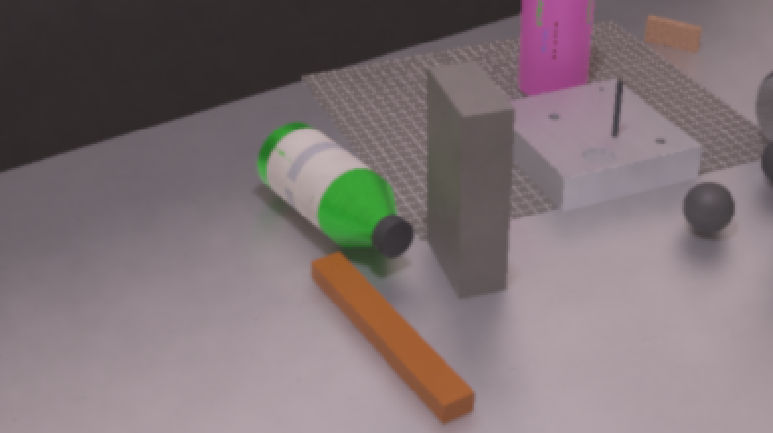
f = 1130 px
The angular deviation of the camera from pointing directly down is 56 deg.
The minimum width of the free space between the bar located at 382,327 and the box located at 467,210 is 2.1 inches.
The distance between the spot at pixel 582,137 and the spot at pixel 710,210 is 5.4 inches.
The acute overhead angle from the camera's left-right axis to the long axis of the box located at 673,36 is 34 deg.
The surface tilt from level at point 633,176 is 90 deg.
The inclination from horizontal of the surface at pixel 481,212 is 90 deg.
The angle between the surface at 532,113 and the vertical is 90 deg.
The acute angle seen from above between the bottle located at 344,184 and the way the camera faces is 35 deg.
